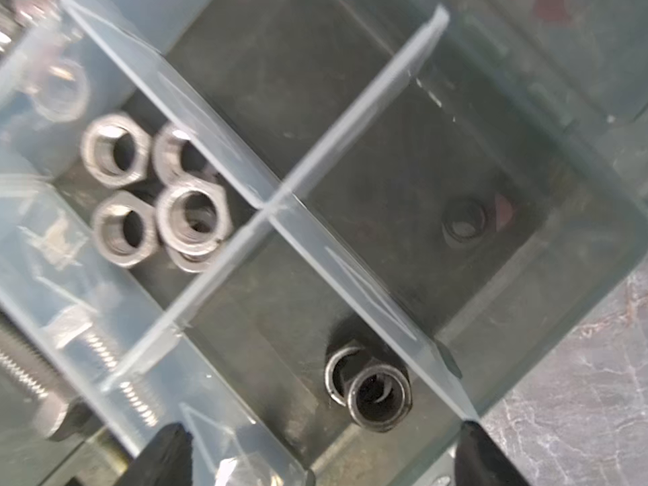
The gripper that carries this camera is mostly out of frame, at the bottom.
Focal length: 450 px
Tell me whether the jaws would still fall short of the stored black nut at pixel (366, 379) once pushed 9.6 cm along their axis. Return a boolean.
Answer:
false
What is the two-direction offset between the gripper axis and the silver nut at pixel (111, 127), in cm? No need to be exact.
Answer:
left: 7 cm, up: 4 cm
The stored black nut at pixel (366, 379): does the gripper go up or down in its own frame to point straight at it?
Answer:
down
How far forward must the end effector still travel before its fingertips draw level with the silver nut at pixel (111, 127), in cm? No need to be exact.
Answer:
9 cm
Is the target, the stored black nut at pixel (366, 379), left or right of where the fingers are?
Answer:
right
